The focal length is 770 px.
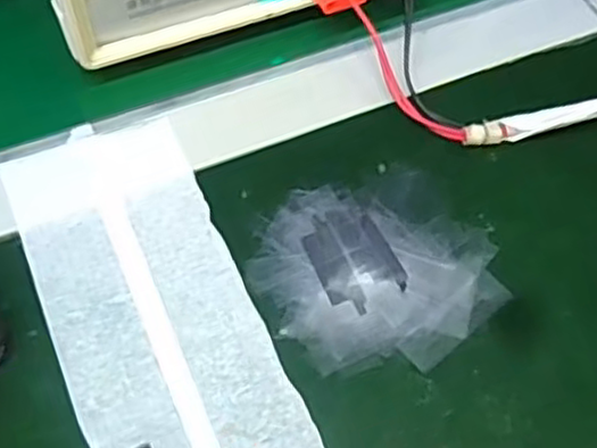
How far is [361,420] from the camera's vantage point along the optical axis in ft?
1.090

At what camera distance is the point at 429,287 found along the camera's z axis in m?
0.365

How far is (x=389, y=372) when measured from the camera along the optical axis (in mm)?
344

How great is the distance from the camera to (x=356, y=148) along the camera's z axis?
16.00 inches

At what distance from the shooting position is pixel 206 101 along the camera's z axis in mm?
420

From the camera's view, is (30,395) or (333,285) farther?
(333,285)

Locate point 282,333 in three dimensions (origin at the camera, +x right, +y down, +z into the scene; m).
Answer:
(-0.007, 0.050, 0.351)

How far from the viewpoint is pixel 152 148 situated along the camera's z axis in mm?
403

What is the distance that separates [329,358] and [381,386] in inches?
1.03

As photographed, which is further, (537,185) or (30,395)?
(537,185)

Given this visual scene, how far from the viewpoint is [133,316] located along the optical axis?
35.4 centimetres

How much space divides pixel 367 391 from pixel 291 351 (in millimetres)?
38

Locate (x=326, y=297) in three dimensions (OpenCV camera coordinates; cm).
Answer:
(1.4, 3.5, 36.1)

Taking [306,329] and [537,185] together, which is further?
[537,185]

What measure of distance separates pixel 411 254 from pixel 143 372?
0.452ft

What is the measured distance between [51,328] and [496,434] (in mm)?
202

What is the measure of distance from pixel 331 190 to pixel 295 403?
0.112 metres

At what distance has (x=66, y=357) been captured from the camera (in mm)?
342

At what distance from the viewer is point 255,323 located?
1.160ft

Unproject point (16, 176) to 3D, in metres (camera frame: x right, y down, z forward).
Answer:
(-0.141, -0.024, 0.388)

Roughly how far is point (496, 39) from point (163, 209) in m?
0.228
